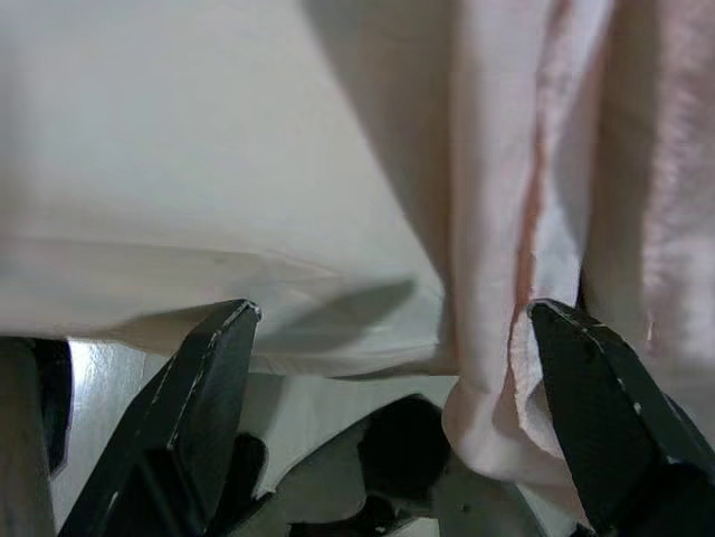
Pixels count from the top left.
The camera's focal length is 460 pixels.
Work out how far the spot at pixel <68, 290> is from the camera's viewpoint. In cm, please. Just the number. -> 10.0
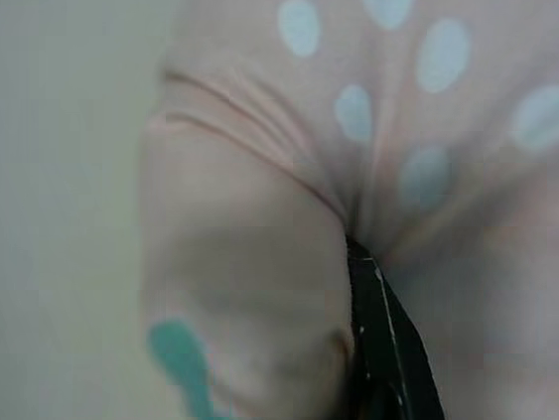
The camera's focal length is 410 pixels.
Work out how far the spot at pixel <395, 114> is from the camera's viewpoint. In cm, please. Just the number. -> 8.5
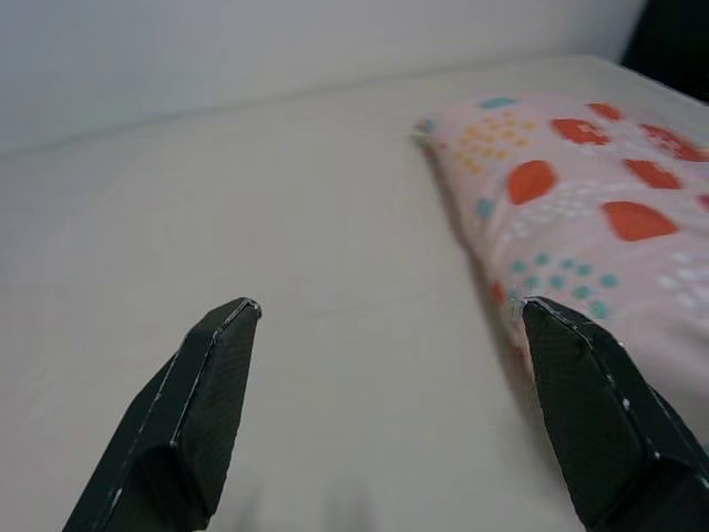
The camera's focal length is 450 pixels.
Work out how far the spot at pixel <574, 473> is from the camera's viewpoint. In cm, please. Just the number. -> 8.5
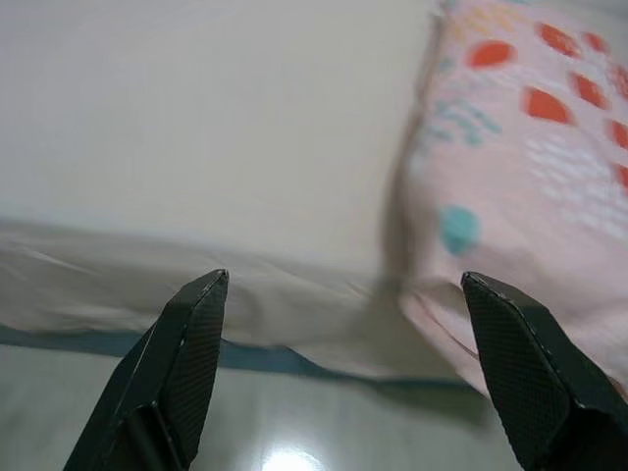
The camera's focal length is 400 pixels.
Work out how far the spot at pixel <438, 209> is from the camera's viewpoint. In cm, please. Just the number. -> 32.8
